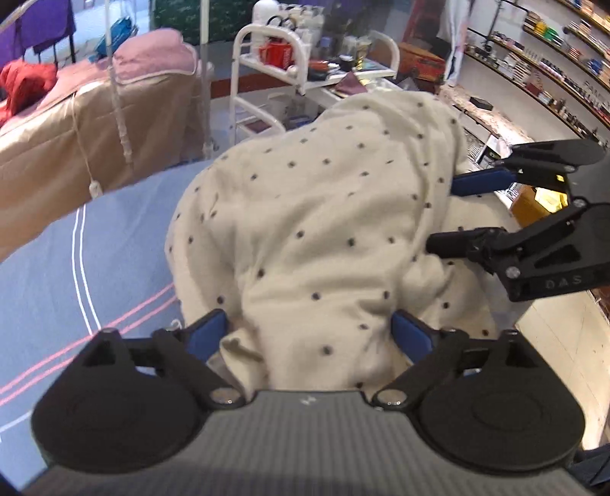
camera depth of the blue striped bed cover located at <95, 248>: 249 mm.
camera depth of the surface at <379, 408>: 59 mm.
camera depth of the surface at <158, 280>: 235 mm.
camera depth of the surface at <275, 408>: 58 mm.
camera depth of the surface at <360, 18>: 692 mm.
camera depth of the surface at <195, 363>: 74 mm.
